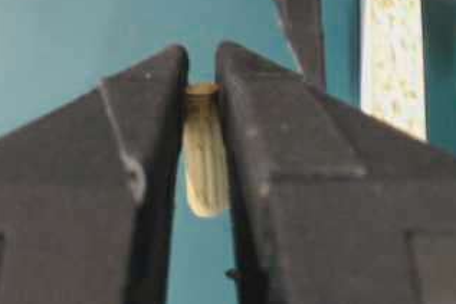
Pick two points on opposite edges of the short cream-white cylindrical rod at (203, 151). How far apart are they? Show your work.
Physical size ≈ 2.3 cm
Edges: (197, 84), (210, 216)
Apparent size = √((210 − 197)² + (216 − 84)²) = 133 px
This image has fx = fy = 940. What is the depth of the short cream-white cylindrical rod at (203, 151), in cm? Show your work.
Depth = focal length × physical size / apparent size = 940 × 2.3 / 133 = 16.3 cm
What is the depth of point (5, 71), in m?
0.349
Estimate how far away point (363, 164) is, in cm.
9.7
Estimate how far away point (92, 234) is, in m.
0.084
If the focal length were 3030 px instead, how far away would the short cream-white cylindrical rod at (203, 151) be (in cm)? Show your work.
Depth = focal length × physical size / apparent size = 3030 × 2.3 / 133 = 52.4 cm
